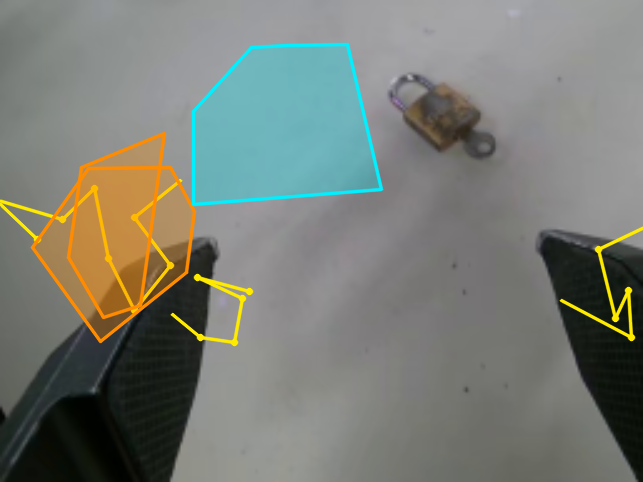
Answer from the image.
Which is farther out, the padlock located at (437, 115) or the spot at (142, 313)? The padlock located at (437, 115)
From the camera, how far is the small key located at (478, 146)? Around 179 mm
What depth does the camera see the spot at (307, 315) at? Around 167 mm
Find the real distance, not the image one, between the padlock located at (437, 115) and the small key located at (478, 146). Around 21 mm
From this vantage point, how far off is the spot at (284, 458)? Around 147 mm
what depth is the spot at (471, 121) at Around 183 mm
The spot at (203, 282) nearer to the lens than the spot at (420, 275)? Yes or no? Yes
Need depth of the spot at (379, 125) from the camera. Around 195 mm
